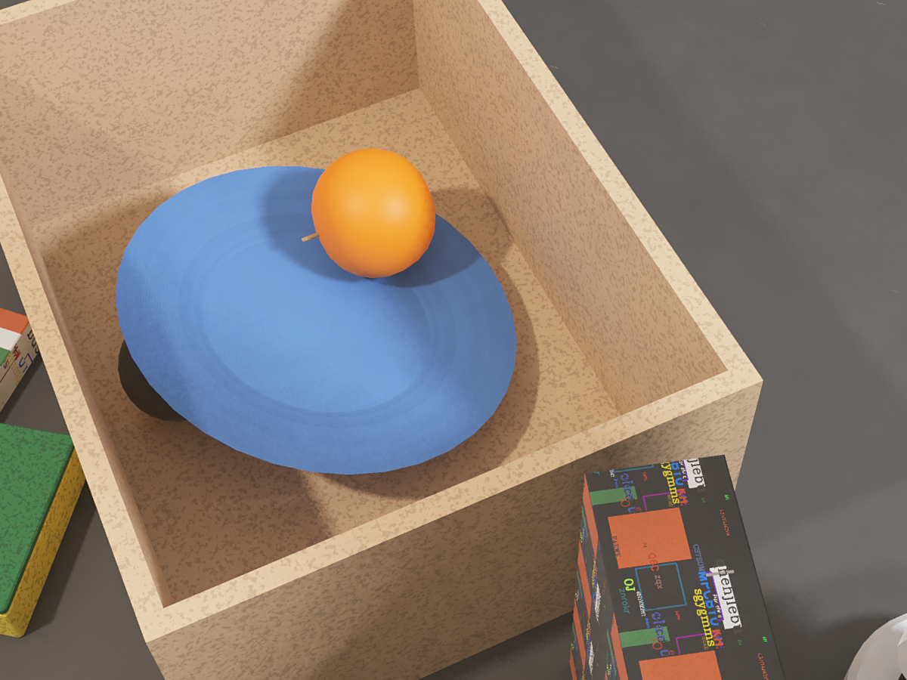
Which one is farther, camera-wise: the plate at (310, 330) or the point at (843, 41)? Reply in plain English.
It's the point at (843, 41).

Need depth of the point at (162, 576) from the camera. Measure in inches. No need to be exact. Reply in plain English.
Around 32 in.

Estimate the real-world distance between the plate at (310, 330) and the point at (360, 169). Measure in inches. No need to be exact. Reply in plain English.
~4 in

